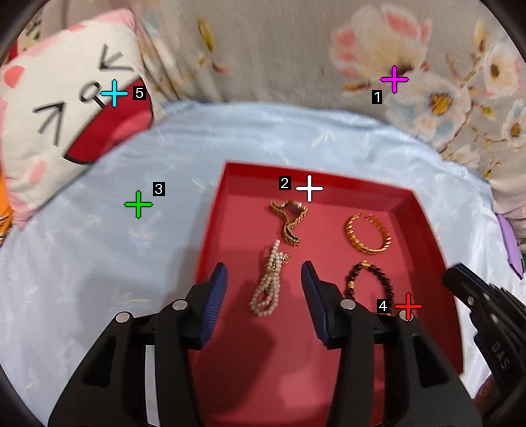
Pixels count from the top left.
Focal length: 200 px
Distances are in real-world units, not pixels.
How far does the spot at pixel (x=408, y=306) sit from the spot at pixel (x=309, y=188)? 7.1 inches
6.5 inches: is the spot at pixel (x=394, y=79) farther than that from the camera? yes
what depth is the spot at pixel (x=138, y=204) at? 8.4 inches
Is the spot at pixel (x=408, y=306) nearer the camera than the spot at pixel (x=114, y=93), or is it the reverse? the spot at pixel (x=408, y=306)
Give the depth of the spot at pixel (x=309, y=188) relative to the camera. 8.8 inches
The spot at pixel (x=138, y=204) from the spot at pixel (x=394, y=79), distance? 18.4 inches
